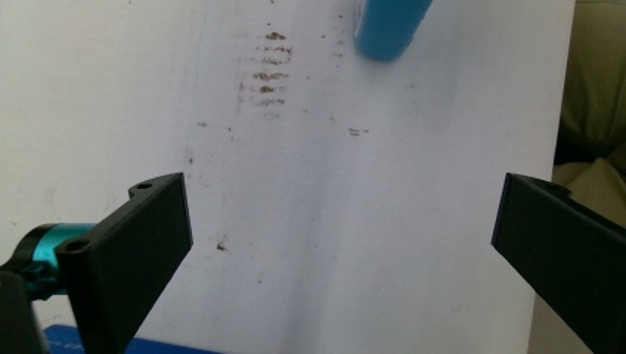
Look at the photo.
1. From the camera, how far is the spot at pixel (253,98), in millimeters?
266 millimeters
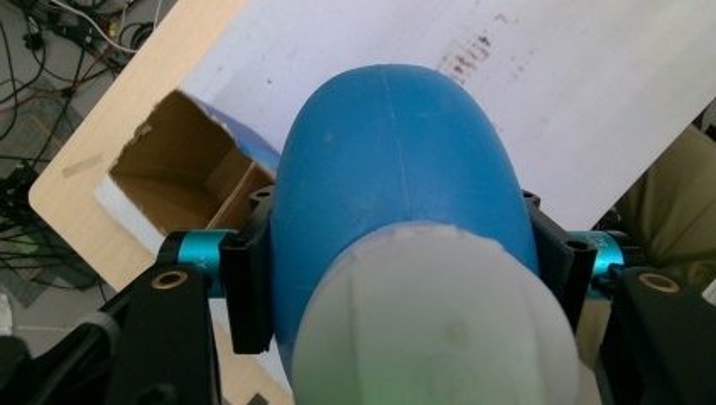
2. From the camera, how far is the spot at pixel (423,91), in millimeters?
104 millimeters
